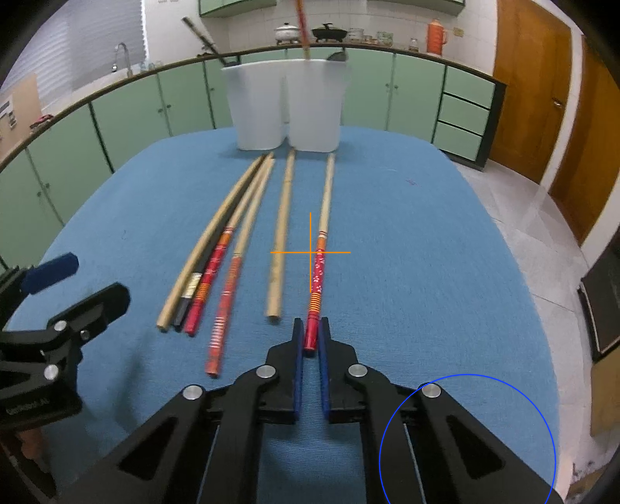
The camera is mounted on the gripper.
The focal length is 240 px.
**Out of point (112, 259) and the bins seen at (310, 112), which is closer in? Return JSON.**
{"value": "point (112, 259)"}

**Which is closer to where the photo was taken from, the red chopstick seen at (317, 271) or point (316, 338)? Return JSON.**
{"value": "point (316, 338)"}

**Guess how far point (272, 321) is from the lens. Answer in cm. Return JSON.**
{"value_cm": 13.0}

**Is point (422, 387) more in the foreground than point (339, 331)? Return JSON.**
{"value": true}

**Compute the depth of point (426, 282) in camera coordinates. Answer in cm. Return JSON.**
{"value_cm": 14.7}

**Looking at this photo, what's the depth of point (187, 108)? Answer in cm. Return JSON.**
{"value_cm": 124.9}

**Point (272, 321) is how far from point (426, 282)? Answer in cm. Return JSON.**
{"value_cm": 10.2}

